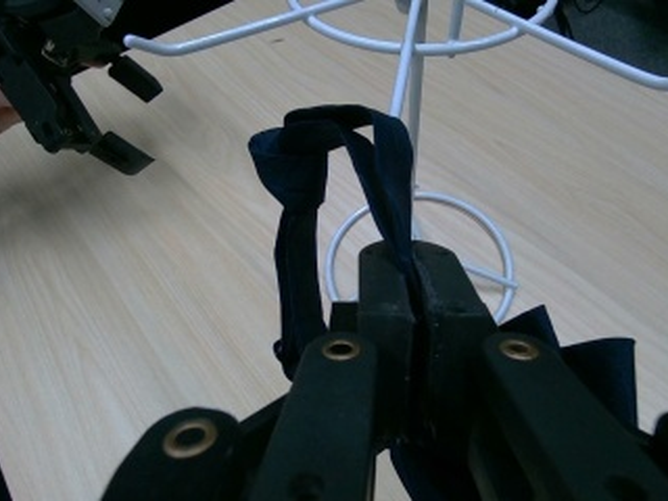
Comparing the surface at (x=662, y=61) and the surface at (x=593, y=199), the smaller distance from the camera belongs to the surface at (x=593, y=199).
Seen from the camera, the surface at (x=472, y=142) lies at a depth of 397 mm.
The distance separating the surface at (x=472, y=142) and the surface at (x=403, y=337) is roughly 356 mm.
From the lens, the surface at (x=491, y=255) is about 332 mm away.
